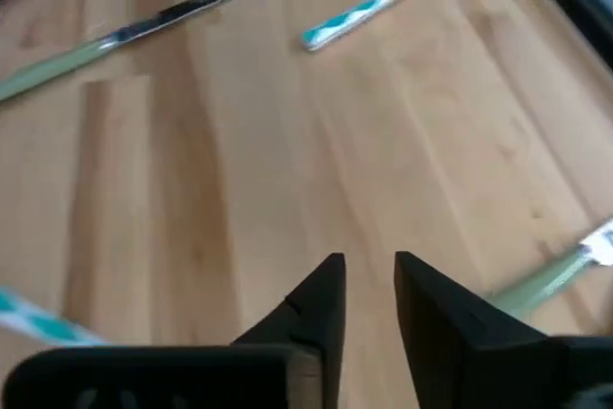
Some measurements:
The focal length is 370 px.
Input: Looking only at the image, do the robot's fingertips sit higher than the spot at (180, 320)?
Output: yes
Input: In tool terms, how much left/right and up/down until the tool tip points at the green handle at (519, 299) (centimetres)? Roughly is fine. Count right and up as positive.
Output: (9, -6)
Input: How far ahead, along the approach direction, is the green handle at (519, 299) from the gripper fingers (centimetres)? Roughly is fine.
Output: 7
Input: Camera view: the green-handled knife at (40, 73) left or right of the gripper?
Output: left
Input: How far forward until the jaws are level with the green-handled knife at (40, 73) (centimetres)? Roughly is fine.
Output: 17
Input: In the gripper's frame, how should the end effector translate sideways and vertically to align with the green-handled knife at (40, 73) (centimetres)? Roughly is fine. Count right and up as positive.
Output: (-22, 5)
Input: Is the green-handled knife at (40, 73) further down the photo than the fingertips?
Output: no
